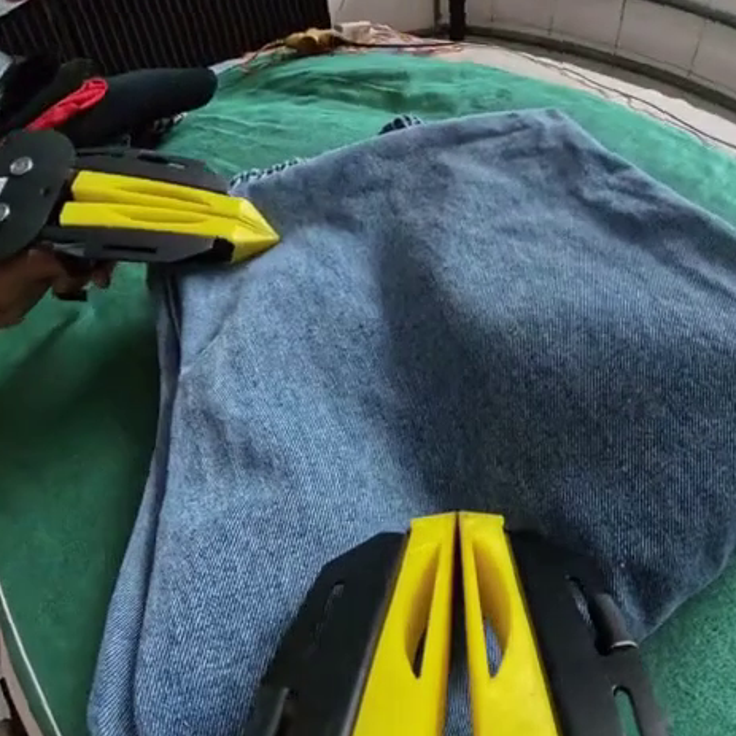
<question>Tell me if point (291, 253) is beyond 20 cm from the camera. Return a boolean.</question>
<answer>true</answer>
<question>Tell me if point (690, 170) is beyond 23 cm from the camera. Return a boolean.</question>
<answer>true</answer>
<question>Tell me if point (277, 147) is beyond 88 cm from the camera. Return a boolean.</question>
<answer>false</answer>
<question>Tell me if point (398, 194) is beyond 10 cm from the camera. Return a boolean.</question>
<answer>true</answer>
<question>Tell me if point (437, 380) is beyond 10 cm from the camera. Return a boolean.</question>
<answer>true</answer>
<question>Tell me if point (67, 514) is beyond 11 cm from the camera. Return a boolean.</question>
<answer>true</answer>
